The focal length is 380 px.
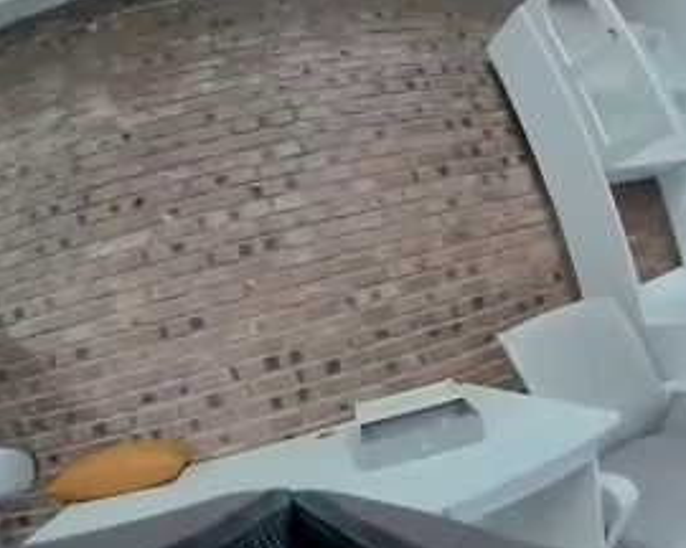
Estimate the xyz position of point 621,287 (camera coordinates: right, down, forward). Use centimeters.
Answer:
(90.5, 2.9, 113.7)

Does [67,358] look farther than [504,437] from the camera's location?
Yes

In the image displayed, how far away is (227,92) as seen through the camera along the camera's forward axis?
4.026ft

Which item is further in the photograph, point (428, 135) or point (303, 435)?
point (428, 135)

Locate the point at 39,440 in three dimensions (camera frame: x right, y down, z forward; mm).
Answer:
(-927, 504, 888)

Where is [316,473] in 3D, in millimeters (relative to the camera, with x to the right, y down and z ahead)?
(-49, 424, 750)

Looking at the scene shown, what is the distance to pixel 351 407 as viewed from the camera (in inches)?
44.44

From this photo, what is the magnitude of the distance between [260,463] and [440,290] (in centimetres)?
77.7

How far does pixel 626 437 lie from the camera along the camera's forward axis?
992 millimetres

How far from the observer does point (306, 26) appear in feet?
4.429

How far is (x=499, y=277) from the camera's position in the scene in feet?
4.346

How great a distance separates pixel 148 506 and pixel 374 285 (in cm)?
89.1

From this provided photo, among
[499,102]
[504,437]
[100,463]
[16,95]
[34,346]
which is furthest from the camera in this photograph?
[499,102]

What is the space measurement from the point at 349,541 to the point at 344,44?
5.233 feet

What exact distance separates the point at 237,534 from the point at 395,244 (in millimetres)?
1208

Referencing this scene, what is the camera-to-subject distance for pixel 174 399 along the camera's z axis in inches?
39.85

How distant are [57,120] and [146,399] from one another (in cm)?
101.6

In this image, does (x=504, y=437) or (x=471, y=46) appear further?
(x=471, y=46)

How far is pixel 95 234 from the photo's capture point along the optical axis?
104.4cm

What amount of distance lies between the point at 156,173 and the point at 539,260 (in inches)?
53.88

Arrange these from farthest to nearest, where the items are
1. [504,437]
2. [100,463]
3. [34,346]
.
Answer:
1. [34,346]
2. [100,463]
3. [504,437]

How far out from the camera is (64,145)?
1.070 metres

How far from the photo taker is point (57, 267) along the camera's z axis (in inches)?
39.30
